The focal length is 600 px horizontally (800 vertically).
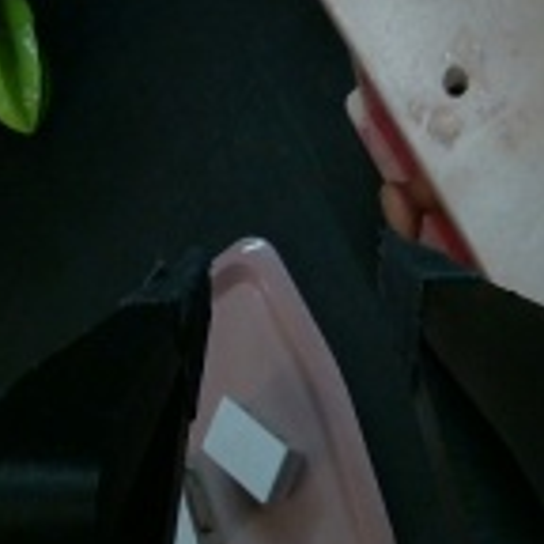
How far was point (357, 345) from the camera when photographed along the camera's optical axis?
1.019ft

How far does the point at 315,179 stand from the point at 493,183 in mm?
149

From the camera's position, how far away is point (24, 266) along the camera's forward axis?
381 millimetres

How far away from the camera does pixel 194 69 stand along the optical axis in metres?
0.375

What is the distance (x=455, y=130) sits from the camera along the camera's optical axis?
0.666ft

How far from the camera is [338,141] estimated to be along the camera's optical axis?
0.336 m

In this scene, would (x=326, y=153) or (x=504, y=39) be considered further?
(x=326, y=153)

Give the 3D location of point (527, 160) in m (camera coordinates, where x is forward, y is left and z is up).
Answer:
(0.194, -0.084, 0.028)

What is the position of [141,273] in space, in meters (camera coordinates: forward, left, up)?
(0.356, 0.078, 0.000)

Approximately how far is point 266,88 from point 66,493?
0.995 feet

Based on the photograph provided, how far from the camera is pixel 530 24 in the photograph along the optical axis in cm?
20.2

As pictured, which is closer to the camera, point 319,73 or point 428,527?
point 428,527

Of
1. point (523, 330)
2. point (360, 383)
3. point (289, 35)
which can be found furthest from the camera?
point (289, 35)

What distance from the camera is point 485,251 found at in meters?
0.193

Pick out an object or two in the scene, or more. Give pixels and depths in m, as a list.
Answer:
- handle (406, 205): 0.252 m

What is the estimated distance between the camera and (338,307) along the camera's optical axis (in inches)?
12.51

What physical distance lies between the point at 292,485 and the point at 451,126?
0.163 metres

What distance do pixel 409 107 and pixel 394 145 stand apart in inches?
3.72
